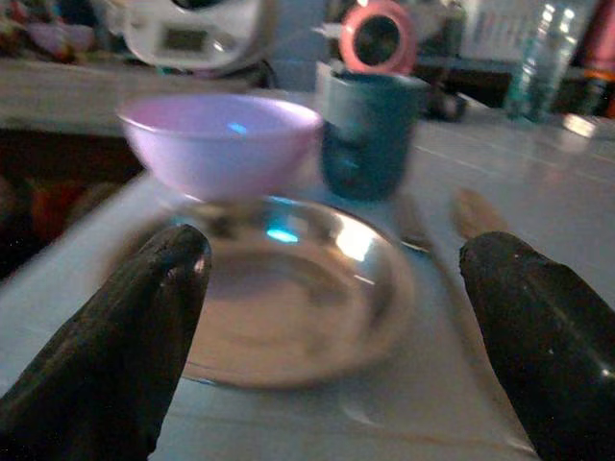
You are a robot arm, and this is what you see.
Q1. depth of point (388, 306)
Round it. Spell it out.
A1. seventeen centimetres

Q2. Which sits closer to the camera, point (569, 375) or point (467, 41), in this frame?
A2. point (569, 375)

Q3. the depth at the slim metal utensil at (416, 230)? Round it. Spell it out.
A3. twenty-seven centimetres

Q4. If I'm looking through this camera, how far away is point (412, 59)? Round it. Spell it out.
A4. sixty-nine centimetres

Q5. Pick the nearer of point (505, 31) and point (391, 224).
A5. point (391, 224)

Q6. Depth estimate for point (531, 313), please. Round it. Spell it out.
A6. seven centimetres

